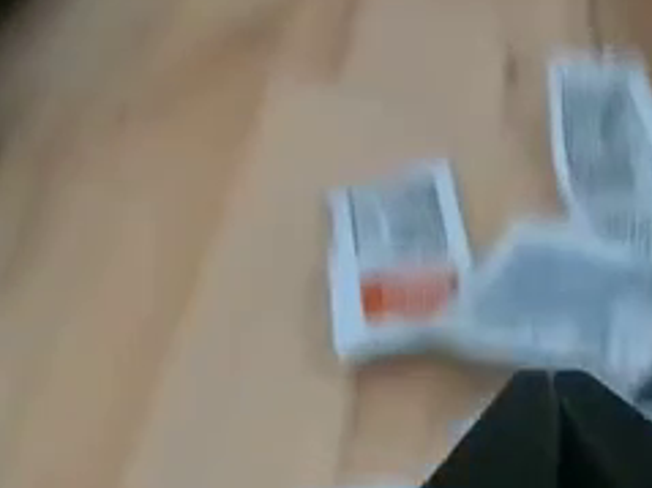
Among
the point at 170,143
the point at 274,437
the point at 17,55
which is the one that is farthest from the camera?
the point at 17,55

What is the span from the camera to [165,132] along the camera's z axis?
26.8 centimetres

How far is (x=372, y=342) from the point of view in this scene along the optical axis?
7.26 inches

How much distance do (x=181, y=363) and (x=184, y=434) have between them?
0.063 feet

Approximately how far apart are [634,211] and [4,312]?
5.96 inches

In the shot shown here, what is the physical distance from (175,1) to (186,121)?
79mm

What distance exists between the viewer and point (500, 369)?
0.577 ft

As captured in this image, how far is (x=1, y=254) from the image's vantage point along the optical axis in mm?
243

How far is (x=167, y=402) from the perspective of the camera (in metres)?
0.192

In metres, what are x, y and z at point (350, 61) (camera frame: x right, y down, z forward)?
(0.008, -0.056, 0.275)

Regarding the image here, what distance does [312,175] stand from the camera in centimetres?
23.8

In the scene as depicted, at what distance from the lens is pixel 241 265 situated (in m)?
0.218

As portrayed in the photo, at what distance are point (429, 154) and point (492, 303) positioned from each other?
6.4 centimetres

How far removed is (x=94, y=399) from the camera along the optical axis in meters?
0.198

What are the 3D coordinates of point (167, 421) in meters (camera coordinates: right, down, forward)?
(-0.032, 0.037, 0.189)

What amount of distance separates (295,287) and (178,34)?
0.137m

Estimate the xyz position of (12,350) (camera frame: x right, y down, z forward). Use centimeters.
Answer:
(-7.0, 2.5, 21.6)

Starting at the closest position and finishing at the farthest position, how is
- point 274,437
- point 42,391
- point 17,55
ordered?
point 274,437, point 42,391, point 17,55

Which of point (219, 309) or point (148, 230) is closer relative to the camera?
point (219, 309)

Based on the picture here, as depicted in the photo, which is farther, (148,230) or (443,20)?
(443,20)

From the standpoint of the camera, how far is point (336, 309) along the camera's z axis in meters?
0.194

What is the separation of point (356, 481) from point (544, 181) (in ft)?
0.300

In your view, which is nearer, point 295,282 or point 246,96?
point 295,282
